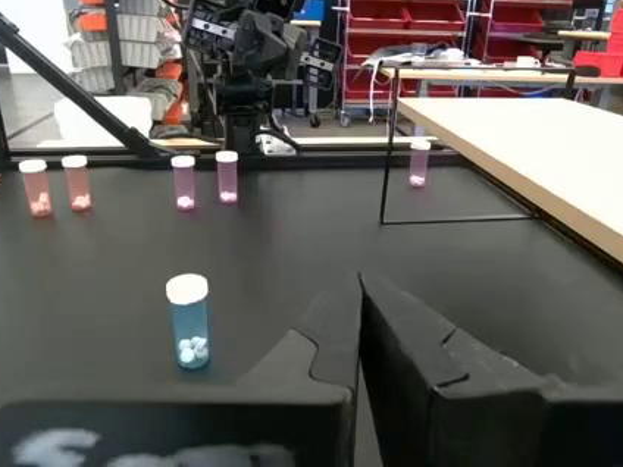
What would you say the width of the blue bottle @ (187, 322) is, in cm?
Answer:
2.3 centimetres
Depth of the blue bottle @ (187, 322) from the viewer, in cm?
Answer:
31.3 centimetres
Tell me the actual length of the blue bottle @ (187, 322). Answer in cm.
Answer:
6.6 centimetres
